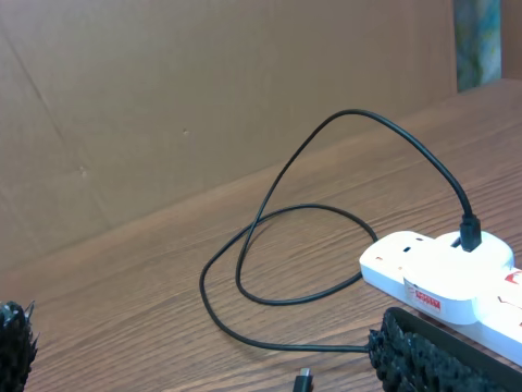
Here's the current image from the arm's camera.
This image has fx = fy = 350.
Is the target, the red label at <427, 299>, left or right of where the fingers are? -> right
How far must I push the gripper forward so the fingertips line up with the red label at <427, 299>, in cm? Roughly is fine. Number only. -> 13
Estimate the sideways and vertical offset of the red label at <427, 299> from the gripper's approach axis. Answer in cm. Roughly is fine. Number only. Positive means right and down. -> (16, 10)
